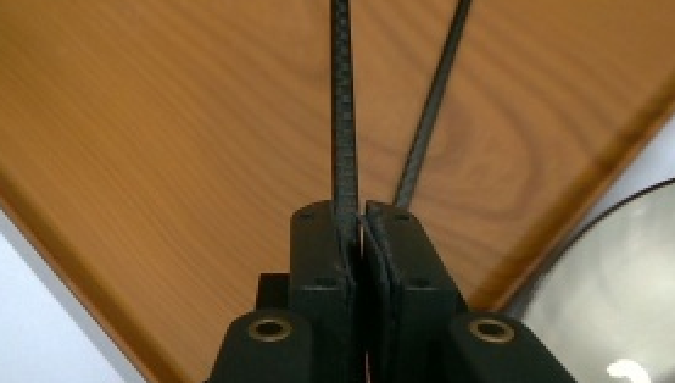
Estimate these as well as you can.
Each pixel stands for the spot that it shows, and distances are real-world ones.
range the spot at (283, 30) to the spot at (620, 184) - 136 millimeters
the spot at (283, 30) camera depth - 212 millimeters
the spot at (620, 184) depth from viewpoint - 192 millimeters
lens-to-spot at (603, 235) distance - 157 millimeters
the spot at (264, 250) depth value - 177 millimeters
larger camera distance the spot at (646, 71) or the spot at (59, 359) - The spot at (646, 71)
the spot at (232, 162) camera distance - 189 millimeters
